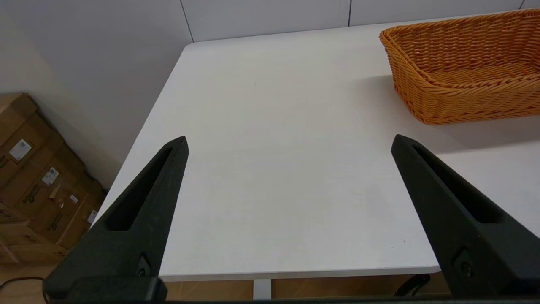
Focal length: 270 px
What depth does the camera see the spot at column 104, row 54 at?
a: 8.1 centimetres
b: 16.7 centimetres
c: 34.2 centimetres
d: 70.3 centimetres
Answer: d
how much deeper in the frame is the spot at column 373, row 81 than the spot at column 464, row 218
a: 14.7 centimetres
b: 42.5 centimetres
c: 25.0 centimetres
d: 72.1 centimetres
Answer: b
does the spot at column 284, row 226 sit further than 67 centimetres away from the lens
a: Yes
b: No
Answer: b
What's farther from the viewpoint: the spot at column 144, row 265 or the spot at column 65, row 93?
a: the spot at column 65, row 93
b: the spot at column 144, row 265
Answer: a
What's the range from the camera to the spot at column 408, row 161?
a: 11.0 centimetres
b: 6.9 centimetres
Answer: a
